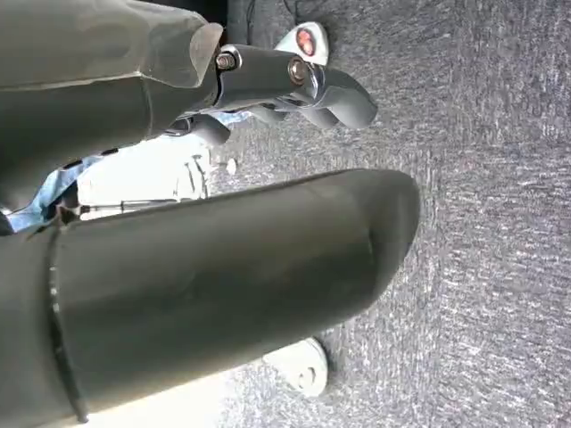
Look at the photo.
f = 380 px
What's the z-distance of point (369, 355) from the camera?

63.3 centimetres

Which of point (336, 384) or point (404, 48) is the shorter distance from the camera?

Point (404, 48)

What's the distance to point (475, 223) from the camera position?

48.7 centimetres

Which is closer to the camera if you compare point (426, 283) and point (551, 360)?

Point (551, 360)

